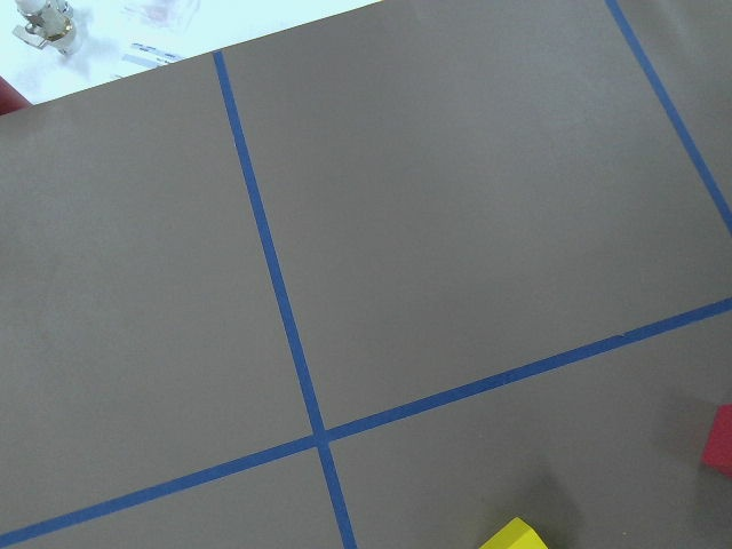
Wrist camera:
Between the surface at (240,145) and the surface at (523,469), what's the distance, in m? Leave out the unit.
=> 0.393
What's the camera's distance to the surface at (523,469), in m? Leave out the unit.
=> 0.435
What is the true 3D distance from the surface at (318,52) to the surface at (253,240), in m? Leave out the unit.
=> 0.210
Distance of the surface at (240,145) from the lens, in m? Leave out the unit.
=> 0.524
Camera distance of the surface at (253,240), in m? Leave out the unit.
=> 0.498
So how far away from us is the surface at (318,52) in this picture, in m? Leave out the unit.
=> 0.545
Need to know if the surface at (407,368) is further from the camera than the surface at (376,60). (Y/N)
=> N
